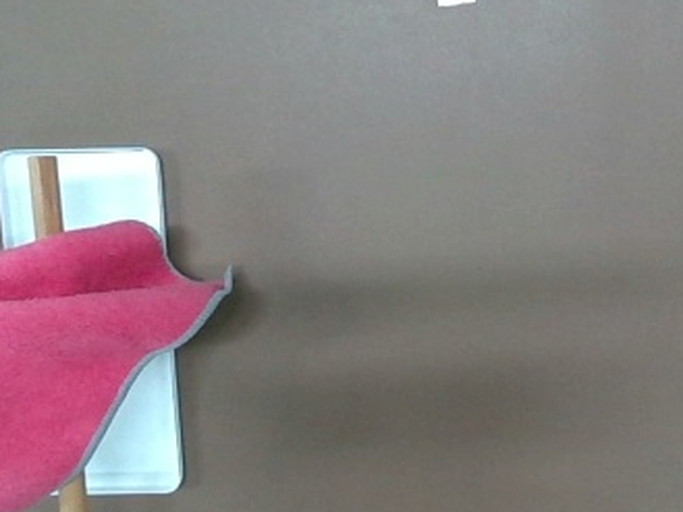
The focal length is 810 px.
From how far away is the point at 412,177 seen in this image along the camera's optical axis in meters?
0.529

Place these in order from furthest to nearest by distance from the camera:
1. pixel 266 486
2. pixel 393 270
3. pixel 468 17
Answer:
pixel 266 486 > pixel 393 270 > pixel 468 17

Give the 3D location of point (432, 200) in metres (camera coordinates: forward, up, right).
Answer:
(0.530, 0.037, 0.061)

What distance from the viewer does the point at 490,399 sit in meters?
0.548

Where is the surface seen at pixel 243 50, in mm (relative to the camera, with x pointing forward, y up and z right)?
(529, 133, -62)

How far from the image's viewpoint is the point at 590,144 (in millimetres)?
512

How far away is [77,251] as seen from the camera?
45.4cm

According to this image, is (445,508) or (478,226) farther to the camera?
(445,508)

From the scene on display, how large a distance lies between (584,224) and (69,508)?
0.357 meters

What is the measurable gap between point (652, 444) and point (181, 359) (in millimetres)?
331

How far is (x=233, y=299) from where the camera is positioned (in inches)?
21.95

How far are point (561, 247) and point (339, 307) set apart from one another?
155 millimetres

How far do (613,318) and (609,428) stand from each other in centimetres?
7.8

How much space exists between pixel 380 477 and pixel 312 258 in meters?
0.162

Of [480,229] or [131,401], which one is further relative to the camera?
[131,401]

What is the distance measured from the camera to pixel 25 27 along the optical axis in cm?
54.3

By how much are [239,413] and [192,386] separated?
3.7 centimetres

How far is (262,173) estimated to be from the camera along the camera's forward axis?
1.774ft

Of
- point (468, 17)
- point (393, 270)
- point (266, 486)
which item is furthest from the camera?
point (266, 486)

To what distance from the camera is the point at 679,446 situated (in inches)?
21.19

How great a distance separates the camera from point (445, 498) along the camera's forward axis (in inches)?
22.22

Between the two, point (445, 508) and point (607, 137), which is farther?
point (445, 508)

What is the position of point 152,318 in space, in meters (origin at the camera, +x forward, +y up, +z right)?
(0.458, -0.034, -0.102)
